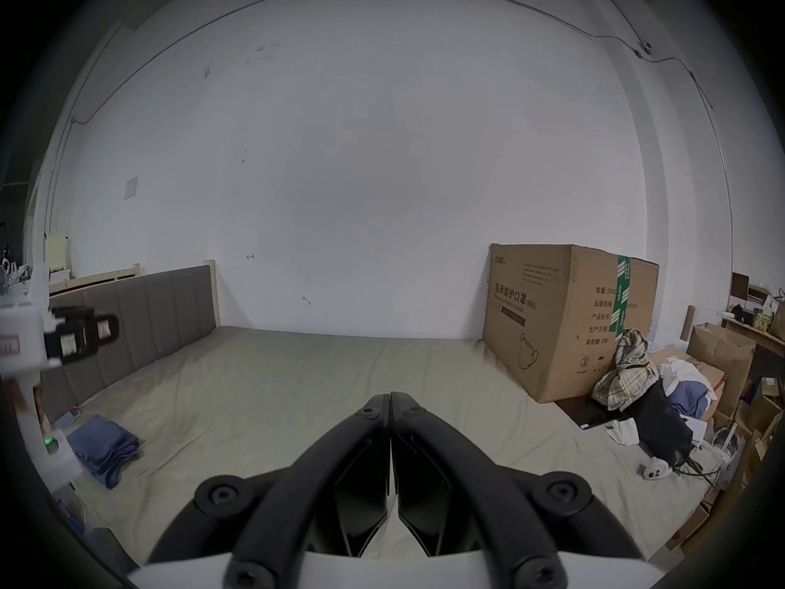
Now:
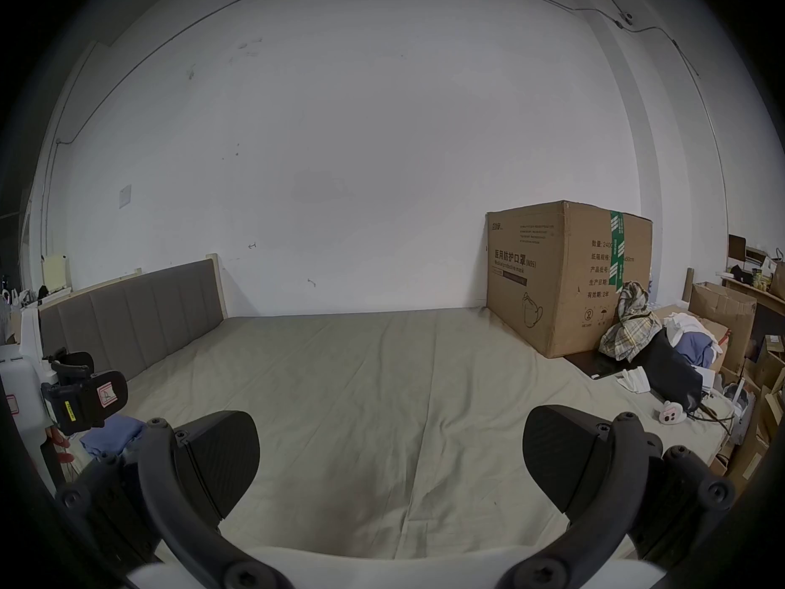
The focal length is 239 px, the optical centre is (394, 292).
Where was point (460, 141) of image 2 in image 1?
[470, 168]
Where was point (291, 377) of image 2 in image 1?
[277, 401]
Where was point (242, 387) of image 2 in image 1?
[227, 407]
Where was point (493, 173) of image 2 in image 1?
[501, 204]
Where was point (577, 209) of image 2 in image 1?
[585, 254]
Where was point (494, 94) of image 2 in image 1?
[509, 121]
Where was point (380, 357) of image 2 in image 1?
[368, 389]
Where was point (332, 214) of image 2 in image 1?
[333, 233]
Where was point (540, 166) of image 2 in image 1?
[549, 199]
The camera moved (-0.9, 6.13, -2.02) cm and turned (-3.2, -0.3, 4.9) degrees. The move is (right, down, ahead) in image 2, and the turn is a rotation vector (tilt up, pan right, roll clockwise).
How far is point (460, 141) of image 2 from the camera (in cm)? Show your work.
In image 1: (470, 168)
Lens distortion: too large to triangulate
Depth ≈ 103.1 cm
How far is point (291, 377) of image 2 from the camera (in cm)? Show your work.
In image 1: (277, 401)
Lens distortion: too large to triangulate
Depth ≈ 63.4 cm
